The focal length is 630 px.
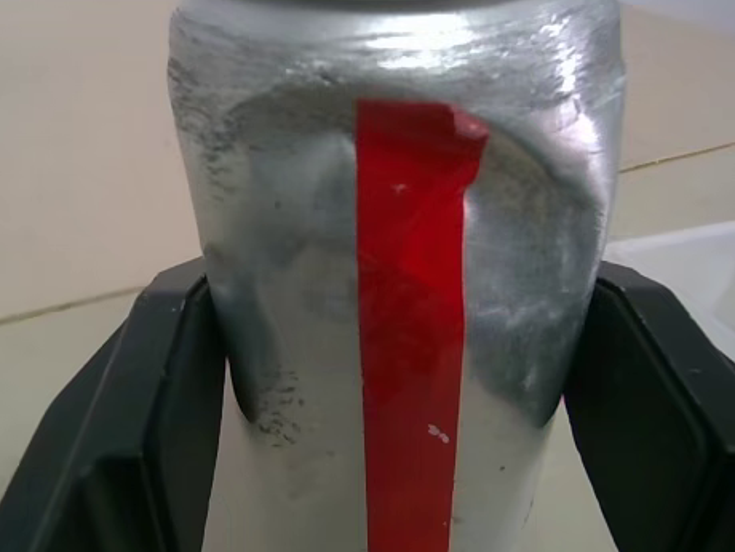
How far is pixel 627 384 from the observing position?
0.247 feet

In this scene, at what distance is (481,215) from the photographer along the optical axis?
6.3cm

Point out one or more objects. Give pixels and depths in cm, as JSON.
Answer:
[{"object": "jar", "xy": [405, 252], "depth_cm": 6.3}]

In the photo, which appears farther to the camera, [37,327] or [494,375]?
[37,327]

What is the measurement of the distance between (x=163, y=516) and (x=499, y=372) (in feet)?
0.13

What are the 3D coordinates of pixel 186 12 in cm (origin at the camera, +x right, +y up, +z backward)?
(-1.9, 2.8, -6.4)

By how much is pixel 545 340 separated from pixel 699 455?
19mm

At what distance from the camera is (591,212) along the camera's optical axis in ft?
0.23

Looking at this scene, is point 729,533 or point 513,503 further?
point 513,503

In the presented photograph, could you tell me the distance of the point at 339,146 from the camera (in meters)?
0.06

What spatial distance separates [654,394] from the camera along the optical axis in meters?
0.07

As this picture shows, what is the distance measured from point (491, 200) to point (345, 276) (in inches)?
0.64

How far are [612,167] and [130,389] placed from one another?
0.06 metres

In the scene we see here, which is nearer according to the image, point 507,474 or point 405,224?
point 405,224

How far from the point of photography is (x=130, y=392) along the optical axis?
0.212 ft

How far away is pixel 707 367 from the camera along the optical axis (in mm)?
69

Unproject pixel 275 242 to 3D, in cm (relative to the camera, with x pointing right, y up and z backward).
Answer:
(-1.0, 0.4, -6.6)

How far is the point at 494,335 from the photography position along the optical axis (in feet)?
0.23
